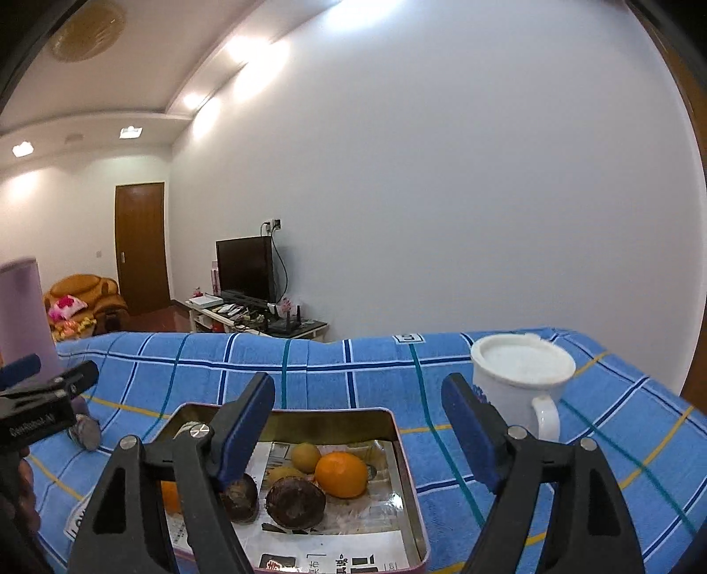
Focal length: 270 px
Question: Need depth of the white mug @ (519, 380) from the camera. (Unit: cm) Roughly is fine.
Answer: 16 centimetres

Question: Need depth of the metal tin @ (408, 482) from the camera. (Unit: cm) Roughly is fine.
Answer: 15 centimetres

Question: Need depth of pixel (311, 88) from the camera. (Unit: cm) Roughly is fine.
Answer: 137 centimetres

Question: Need depth of pixel (503, 255) from the camera. (Unit: cm) Roughly is fine.
Answer: 97 centimetres

Question: Need depth of pixel (251, 286) from the camera. (Unit: cm) Roughly is fine.
Answer: 185 centimetres

